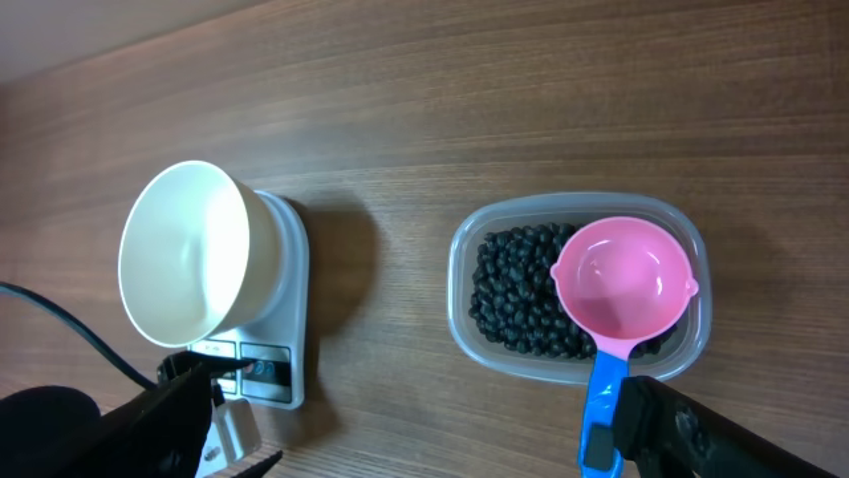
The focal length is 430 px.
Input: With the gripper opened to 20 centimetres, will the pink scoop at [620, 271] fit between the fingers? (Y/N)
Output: Y
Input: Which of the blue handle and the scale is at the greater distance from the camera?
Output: the scale
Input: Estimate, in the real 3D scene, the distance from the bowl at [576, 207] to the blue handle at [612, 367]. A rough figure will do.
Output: about 10 centimetres
